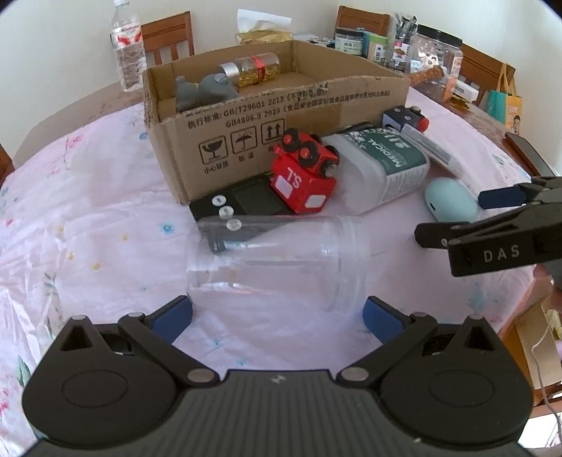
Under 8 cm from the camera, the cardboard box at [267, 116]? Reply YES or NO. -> NO
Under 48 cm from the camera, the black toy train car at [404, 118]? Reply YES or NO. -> YES
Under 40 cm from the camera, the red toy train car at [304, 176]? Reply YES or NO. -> YES
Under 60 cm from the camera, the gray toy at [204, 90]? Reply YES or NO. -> YES
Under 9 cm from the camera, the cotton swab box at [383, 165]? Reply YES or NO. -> NO
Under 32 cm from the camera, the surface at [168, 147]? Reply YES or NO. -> YES
